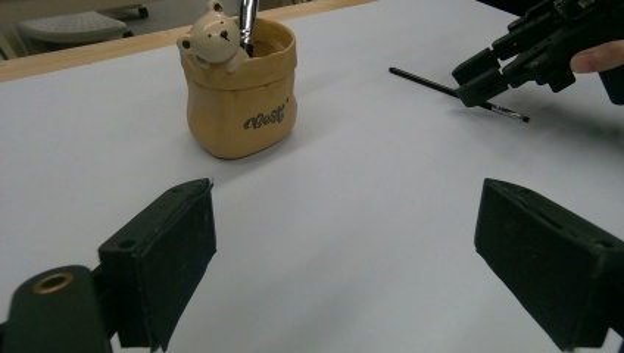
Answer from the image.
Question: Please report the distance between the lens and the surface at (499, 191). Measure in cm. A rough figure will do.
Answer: 8 cm

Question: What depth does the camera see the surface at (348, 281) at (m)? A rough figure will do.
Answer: 0.18 m

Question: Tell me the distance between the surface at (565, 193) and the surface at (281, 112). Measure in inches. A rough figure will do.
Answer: 9 in

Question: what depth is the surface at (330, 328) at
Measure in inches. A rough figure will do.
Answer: 6 in

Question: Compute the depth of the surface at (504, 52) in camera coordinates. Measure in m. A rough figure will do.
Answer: 0.30 m

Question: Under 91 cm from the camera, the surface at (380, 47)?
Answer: yes

